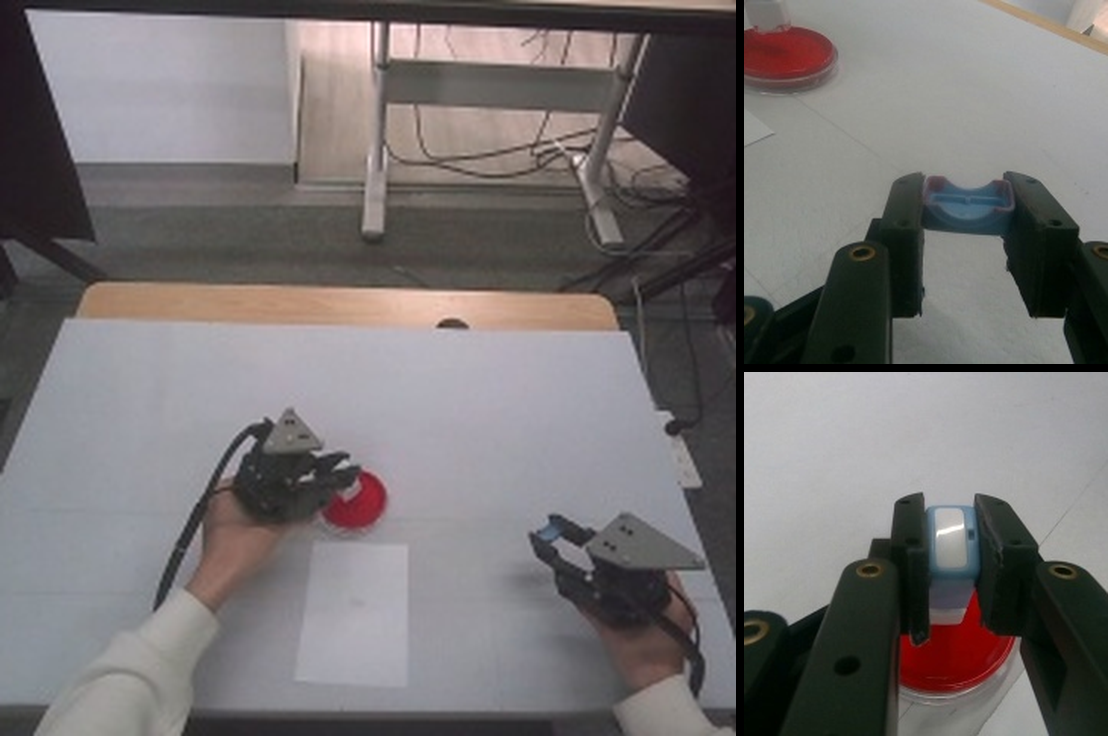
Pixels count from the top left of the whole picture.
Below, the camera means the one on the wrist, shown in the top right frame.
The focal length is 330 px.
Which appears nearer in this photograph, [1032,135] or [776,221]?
[776,221]

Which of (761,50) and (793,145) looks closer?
(793,145)

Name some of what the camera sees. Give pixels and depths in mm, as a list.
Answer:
- dish (779,50): 244 mm

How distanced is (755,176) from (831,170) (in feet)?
0.129

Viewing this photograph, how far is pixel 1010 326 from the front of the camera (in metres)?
0.140

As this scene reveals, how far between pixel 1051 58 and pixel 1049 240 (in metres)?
0.311

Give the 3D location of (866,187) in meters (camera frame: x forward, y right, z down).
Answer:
(0.183, -0.033, 0.003)

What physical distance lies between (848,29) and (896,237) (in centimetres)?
30.0

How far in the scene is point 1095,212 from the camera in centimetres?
19.2

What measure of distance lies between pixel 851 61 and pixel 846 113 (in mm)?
71

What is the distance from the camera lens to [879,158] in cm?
20.0

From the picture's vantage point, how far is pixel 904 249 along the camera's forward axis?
6.5 centimetres

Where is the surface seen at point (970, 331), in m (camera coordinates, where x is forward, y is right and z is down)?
(0.137, 0.019, 0.062)

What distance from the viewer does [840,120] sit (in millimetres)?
219

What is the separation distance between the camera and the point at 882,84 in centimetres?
25.6

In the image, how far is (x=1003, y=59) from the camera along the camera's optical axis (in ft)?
1.020

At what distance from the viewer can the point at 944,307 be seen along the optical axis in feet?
0.468

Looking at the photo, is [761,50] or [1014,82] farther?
[1014,82]
